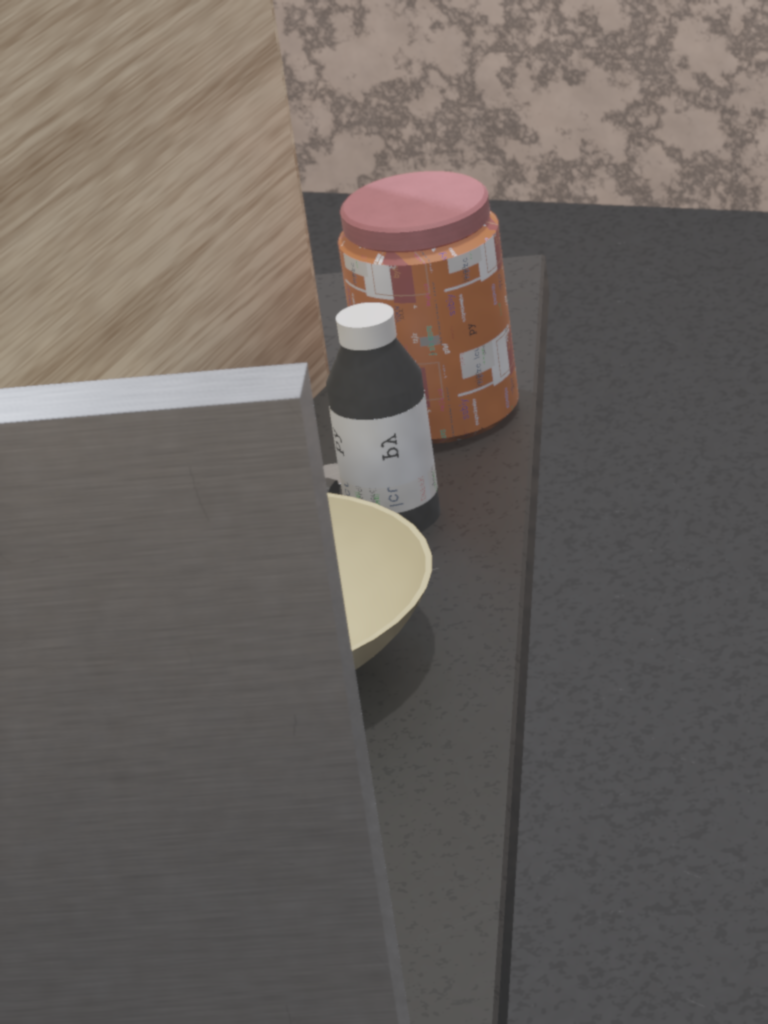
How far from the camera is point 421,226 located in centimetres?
161.3

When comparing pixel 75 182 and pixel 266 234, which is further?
pixel 266 234

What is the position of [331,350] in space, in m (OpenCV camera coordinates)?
(-0.032, -0.098, 1.803)

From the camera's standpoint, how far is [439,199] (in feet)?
5.39

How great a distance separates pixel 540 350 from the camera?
178.0 centimetres

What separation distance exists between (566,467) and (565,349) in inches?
12.45

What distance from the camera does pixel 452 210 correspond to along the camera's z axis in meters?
1.63

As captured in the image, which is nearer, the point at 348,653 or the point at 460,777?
the point at 348,653

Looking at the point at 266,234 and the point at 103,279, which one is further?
the point at 266,234

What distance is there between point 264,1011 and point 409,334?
834 millimetres

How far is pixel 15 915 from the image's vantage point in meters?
0.83

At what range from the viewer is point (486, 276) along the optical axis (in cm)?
164.0

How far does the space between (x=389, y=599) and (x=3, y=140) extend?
0.30 meters

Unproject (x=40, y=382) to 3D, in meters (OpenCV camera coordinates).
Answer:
(-0.170, -0.064, 1.481)

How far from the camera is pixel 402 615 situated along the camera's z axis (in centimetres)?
142.6

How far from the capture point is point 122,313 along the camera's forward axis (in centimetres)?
154.5

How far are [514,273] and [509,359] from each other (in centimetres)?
20.2
